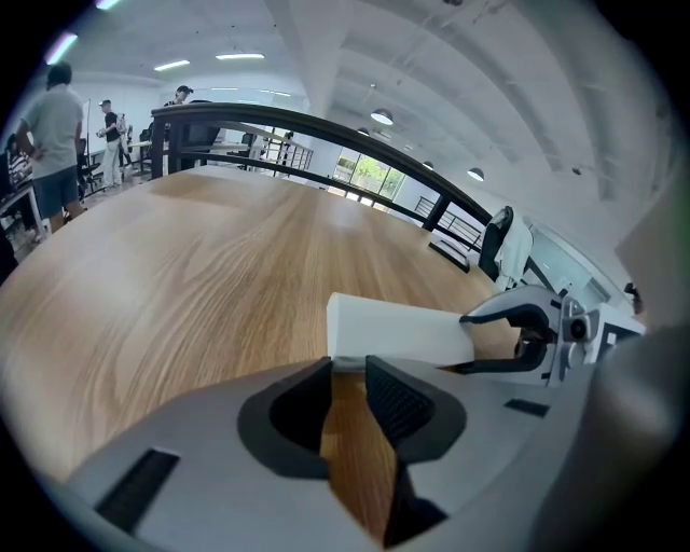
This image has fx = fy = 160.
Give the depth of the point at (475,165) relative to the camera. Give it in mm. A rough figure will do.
4097mm.

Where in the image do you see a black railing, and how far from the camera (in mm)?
(323,128), 515mm

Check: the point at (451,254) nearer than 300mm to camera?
Nope.

